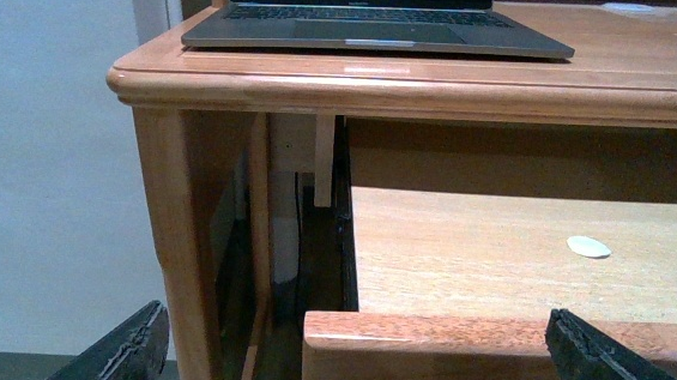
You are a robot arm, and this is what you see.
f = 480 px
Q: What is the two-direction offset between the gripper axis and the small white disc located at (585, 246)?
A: The gripper should go 0.157 meters right and 0.089 meters down.
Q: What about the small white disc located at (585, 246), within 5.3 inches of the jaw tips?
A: no
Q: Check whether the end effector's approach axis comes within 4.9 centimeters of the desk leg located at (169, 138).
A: no
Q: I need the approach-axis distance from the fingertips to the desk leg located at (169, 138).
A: Around 0.245 meters forward.
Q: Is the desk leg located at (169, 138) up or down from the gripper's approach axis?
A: For pointing at the desk leg located at (169, 138), the required vertical shift in the gripper's own frame is down.
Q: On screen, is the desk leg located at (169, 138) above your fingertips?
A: Yes.
